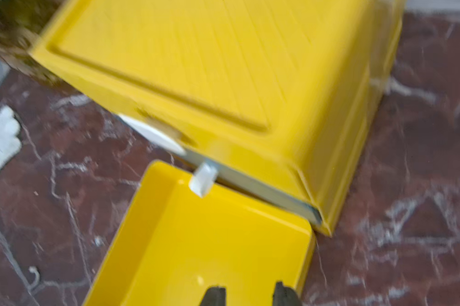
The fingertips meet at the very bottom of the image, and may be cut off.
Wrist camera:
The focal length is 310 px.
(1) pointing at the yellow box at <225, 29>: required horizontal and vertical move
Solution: 12 millimetres to the left, then 58 millimetres up
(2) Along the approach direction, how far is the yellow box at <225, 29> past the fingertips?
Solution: 98 millimetres
